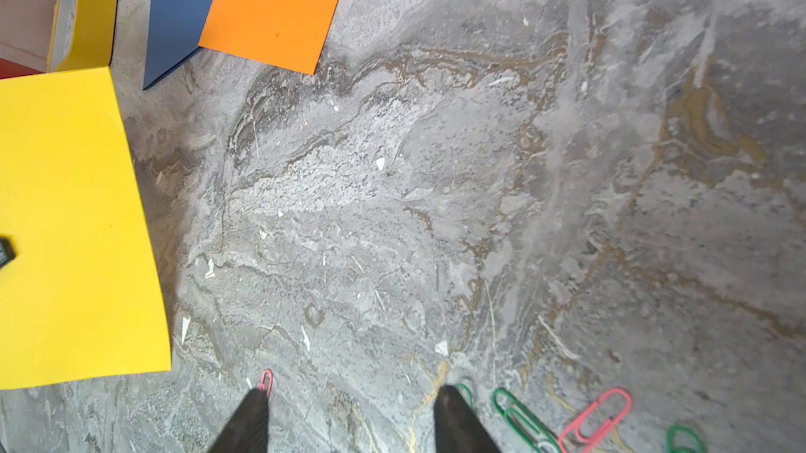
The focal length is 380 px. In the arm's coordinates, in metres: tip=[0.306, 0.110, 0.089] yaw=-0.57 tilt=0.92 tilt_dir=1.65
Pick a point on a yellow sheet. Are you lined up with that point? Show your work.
Yellow sheet: pixel (11, 156)
Spot straight below the gripper: (475, 362)
Offset right in the picture ≈ -0.259 m
Offset up in the picture ≈ 0.101 m
Picture right, in the arm's axes = (cos(yaw), sin(yaw)) = (cos(-0.57), sin(-0.57)) = (0.842, -0.540)
Picture up, in the arm's axes = (-sin(yaw), cos(yaw)) = (0.540, 0.842)
Move = offset right × picture right + offset up × picture up = -0.259 × (0.842, -0.540) + 0.101 × (0.540, 0.842) = (-0.164, 0.225) m
Target = tip + move = (0.306, 0.110) + (-0.164, 0.225) = (0.142, 0.335) m
Distance to move = √((-0.164)² + 0.225²) = 0.278 m
Lined up (within 0.02 m)? 0.278 ≥ 0.02, so no
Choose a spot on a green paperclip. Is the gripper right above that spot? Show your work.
Green paperclip: pixel (679, 451)
Spot straight below the gripper: (475, 362)
Offset right in the picture ≈ 0.062 m
Offset up in the picture ≈ -0.016 m
Picture right, in the arm's axes = (cos(yaw), sin(yaw)) = (cos(-0.57), sin(-0.57)) = (0.842, -0.540)
Picture up, in the arm's axes = (-sin(yaw), cos(yaw)) = (0.540, 0.842)
Move = offset right × picture right + offset up × picture up = 0.062 × (0.842, -0.540) + (-0.016) × (0.540, 0.842) = (0.044, -0.047) m
Target = tip + move = (0.306, 0.110) + (0.044, -0.047) = (0.350, 0.063) m
Distance to move = √(0.044² + (-0.047)²) = 0.064 m
Lined up (within 0.02 m)? 0.064 ≥ 0.02, so no
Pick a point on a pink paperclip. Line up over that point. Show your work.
Pink paperclip: pixel (608, 426)
Spot straight below the gripper: (475, 362)
Offset right in the picture ≈ 0.044 m
Offset up in the picture ≈ -0.013 m
Picture right, in the arm's axes = (cos(yaw), sin(yaw)) = (cos(-0.57), sin(-0.57)) = (0.842, -0.540)
Picture up, in the arm's axes = (-sin(yaw), cos(yaw)) = (0.540, 0.842)
Move = offset right × picture right + offset up × picture up = 0.044 × (0.842, -0.540) + (-0.013) × (0.540, 0.842) = (0.030, -0.035) m
Target = tip + move = (0.306, 0.110) + (0.030, -0.035) = (0.336, 0.075) m
Distance to move = √(0.030² + (-0.035)²) = 0.046 m
Already lined up (within 0.02 m)? 0.046 ≥ 0.02, so no
